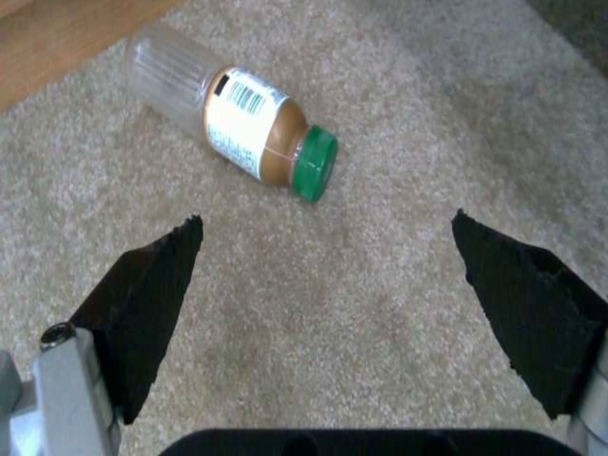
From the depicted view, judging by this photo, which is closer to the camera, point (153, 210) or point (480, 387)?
point (480, 387)

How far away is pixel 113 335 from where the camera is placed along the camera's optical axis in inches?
2.80

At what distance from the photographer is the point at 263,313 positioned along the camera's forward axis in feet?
0.73

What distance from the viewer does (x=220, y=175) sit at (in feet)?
0.84

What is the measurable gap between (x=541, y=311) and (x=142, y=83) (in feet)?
0.88

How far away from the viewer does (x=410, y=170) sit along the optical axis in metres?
0.25

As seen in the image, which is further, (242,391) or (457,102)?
(457,102)

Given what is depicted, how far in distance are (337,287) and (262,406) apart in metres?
0.08

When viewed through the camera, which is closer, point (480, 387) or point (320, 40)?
point (480, 387)

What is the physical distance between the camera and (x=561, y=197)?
0.24m

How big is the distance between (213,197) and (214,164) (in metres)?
0.02

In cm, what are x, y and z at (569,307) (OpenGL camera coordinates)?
(6.3, -1.4, -7.4)

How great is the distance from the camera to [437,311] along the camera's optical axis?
0.728 ft

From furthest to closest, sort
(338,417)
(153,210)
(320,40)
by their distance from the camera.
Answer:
1. (320,40)
2. (153,210)
3. (338,417)

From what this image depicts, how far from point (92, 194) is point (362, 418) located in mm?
248

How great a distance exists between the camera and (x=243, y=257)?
23.6 centimetres

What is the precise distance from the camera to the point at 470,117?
267mm

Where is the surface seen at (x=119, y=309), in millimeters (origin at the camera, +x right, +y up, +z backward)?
(-45, -15, -75)

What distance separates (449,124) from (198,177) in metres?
0.21

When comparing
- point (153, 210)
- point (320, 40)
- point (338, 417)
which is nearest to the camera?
point (338, 417)

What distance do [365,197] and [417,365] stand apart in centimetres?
10.0

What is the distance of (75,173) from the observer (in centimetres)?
26.2

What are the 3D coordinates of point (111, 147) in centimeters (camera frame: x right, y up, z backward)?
(-16.9, 5.3, -26.9)
